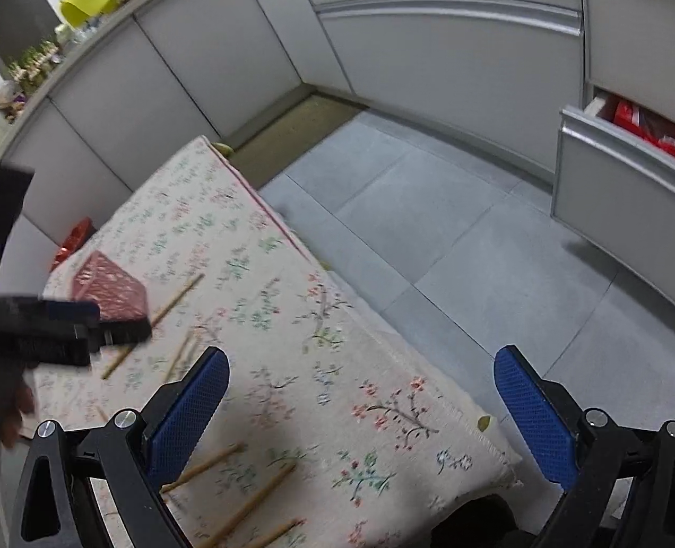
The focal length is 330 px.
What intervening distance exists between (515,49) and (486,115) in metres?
0.187

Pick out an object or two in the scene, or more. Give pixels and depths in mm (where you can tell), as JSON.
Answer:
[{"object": "holder", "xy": [109, 290], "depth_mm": 334}, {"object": "red bin", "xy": [71, 245]}]

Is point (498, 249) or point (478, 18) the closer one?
point (478, 18)

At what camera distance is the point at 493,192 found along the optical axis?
0.634m

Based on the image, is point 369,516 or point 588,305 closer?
point 369,516

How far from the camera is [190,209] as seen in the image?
0.473 m

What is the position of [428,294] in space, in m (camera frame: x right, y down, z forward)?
(0.167, 0.038, 0.586)

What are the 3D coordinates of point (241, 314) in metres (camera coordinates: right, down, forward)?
(-0.094, 0.039, 0.309)

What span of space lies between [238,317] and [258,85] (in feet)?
3.634

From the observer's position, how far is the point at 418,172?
752mm

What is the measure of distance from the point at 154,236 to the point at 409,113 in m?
0.686

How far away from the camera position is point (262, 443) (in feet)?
0.754

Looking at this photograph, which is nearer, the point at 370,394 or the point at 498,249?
the point at 370,394

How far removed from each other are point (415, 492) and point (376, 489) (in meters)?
0.026

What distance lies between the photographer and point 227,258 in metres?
0.364

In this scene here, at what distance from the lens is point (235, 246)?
0.368 m

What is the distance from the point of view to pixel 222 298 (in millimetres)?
333

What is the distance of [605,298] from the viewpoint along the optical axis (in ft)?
1.397
